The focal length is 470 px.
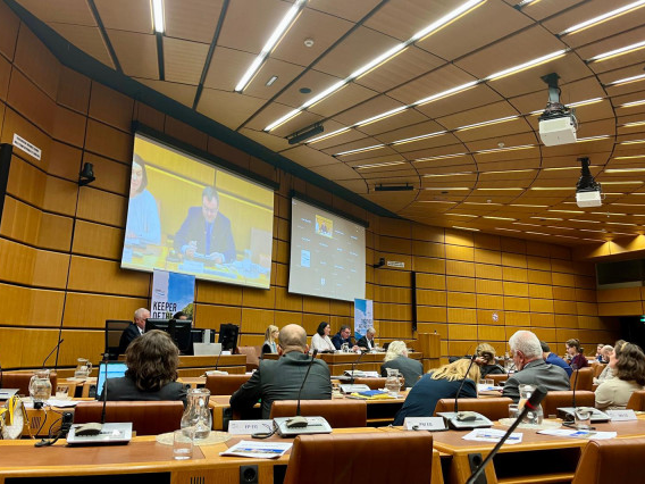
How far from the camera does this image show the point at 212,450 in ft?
5.16

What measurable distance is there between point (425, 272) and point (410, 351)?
412 cm

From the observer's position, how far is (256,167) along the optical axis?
9721 millimetres

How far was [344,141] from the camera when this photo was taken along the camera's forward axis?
8.70 meters

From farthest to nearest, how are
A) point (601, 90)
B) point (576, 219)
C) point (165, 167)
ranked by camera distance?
point (576, 219)
point (165, 167)
point (601, 90)

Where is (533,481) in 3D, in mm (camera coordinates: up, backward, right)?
(-907, -1754, 800)

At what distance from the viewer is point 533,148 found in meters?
8.44

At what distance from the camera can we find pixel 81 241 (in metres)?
6.71

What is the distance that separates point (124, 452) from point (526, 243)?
17294mm

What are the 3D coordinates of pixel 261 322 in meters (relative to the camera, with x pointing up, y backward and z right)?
(-1.60, -9.43, -1.21)

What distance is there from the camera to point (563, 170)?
31.0ft

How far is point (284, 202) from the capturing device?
1036cm

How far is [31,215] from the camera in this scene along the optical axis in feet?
19.6

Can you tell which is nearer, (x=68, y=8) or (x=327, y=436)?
(x=327, y=436)

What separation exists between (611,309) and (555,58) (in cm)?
1506

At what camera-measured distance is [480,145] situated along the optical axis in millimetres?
8451

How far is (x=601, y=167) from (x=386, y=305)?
21.3 feet

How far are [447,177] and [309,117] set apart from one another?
3.96 metres

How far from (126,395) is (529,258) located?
54.8ft

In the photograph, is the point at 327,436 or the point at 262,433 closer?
the point at 327,436

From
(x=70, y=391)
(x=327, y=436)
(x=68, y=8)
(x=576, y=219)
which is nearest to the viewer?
(x=327, y=436)

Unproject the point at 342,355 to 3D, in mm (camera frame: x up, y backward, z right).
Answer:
(-1925, -7973, 342)
